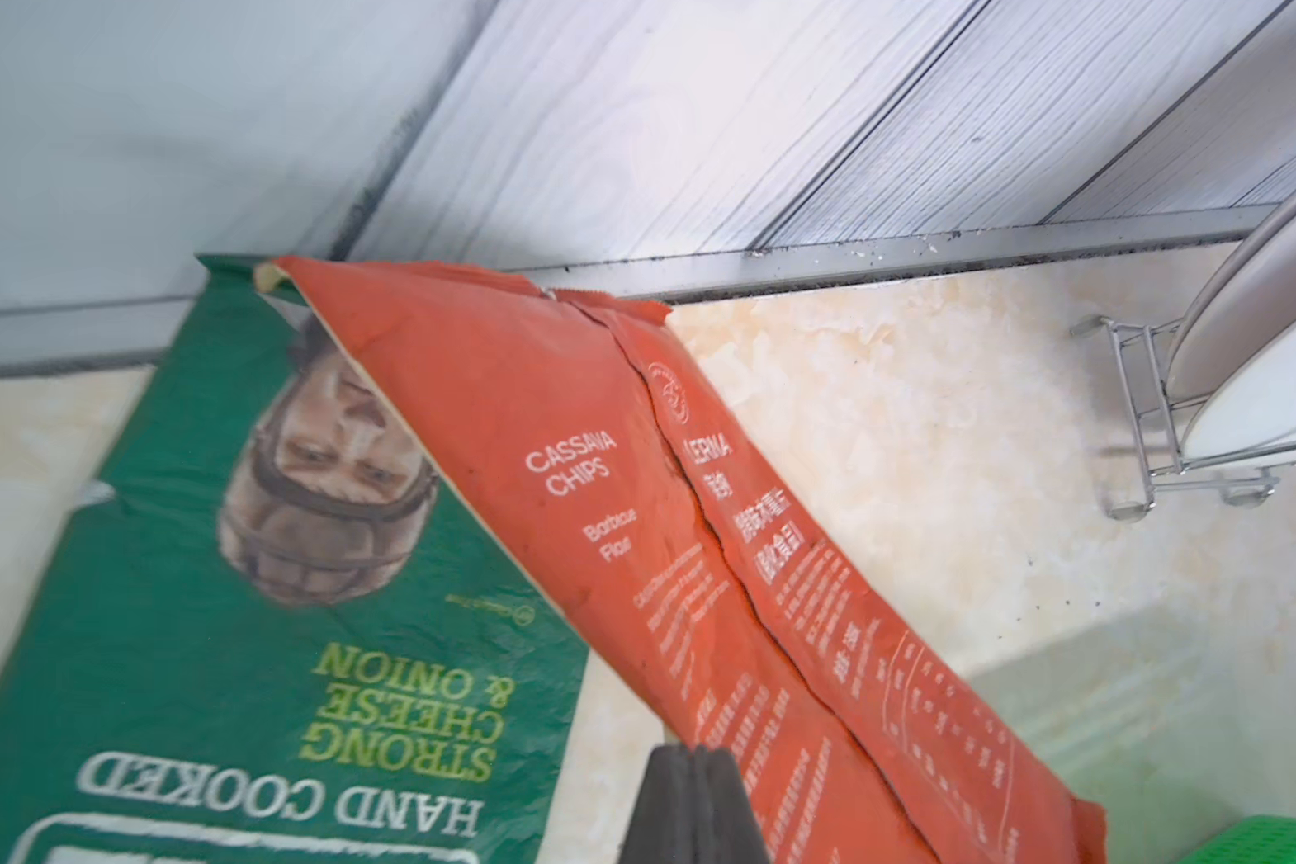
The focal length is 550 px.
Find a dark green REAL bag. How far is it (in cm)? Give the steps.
Location: (278, 715)
Edges: (45, 576), (544, 825)
Apparent size = √((544 - 45)² + (825 - 576)²) = 558 px
Real size ≈ 19.5 cm
Distance = focal length × real size / apparent size = 550 × 19.5 / 558 = 19.2 cm
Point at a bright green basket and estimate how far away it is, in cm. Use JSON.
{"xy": [1279, 863], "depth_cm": 26.6}
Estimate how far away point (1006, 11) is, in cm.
20.1
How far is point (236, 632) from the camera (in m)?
0.201
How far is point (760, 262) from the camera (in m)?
0.308
